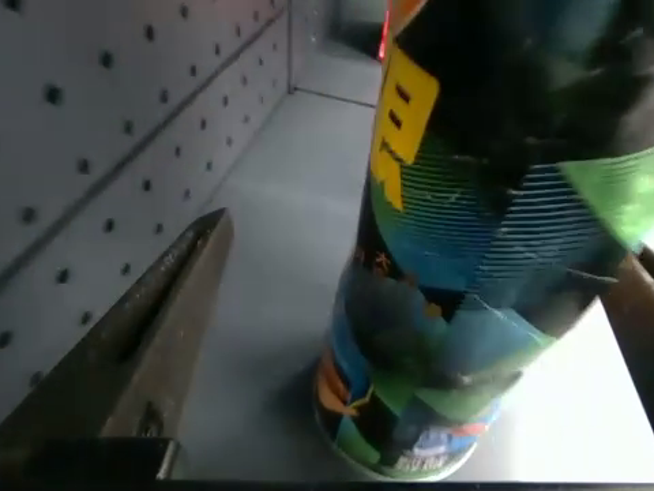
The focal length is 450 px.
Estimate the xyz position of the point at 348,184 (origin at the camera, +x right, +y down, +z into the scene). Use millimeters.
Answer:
(13, -35, 255)

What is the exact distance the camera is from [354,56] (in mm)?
374

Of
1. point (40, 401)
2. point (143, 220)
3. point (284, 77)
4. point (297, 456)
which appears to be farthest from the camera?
point (284, 77)

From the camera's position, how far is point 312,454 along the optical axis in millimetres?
148

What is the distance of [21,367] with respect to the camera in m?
0.137

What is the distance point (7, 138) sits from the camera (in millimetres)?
119

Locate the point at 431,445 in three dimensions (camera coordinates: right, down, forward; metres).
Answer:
(0.028, 0.054, 0.117)

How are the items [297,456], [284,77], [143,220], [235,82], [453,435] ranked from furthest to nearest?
[284,77] > [235,82] > [143,220] > [297,456] > [453,435]

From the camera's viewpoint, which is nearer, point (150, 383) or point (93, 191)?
point (150, 383)

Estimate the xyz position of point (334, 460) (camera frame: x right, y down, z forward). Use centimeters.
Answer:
(0.3, 7.1, 14.7)

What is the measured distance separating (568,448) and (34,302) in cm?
18.4

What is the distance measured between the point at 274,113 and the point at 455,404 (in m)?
0.243

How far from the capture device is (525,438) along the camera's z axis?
0.155 meters

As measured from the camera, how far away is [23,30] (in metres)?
0.116

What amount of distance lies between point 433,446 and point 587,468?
76 mm

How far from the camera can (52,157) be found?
134 mm

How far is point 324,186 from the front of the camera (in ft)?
0.824

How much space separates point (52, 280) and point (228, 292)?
0.063 metres

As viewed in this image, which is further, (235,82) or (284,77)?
(284,77)

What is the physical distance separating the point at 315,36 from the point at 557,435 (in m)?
0.324

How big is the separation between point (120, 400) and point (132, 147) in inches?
4.72

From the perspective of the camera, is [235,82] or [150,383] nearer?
[150,383]

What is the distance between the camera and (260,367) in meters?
0.166
